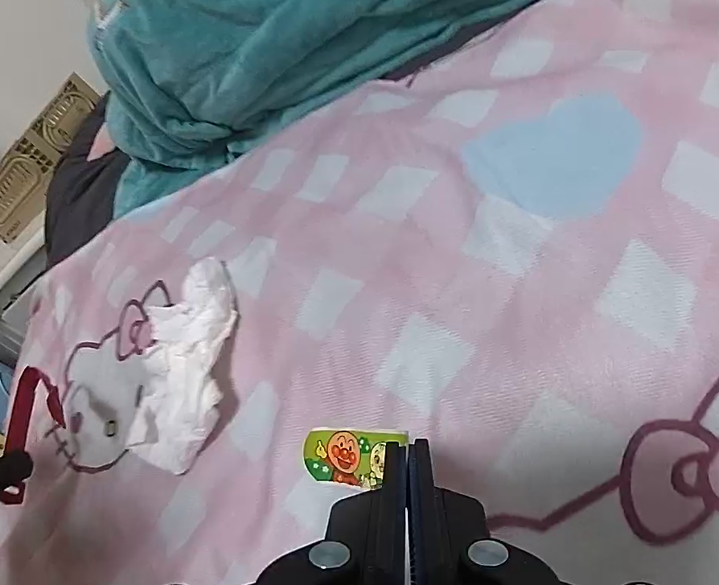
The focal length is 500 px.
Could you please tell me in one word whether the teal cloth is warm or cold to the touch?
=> Unknown
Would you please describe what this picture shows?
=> A dark gripper is positioned over a pink and white patterned blanket, near a small green item with cartoon faces and a crumpled white item, with a teal cloth bunched up behind.
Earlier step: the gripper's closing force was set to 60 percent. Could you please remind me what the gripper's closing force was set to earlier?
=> The gripper's closing force was set to 60 percent.
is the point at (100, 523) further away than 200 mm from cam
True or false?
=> true
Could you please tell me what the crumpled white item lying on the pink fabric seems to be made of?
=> It seems to be made of soft, thin tissue paper.
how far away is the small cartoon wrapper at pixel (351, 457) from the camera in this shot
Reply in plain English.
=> Roughly 135 mm.
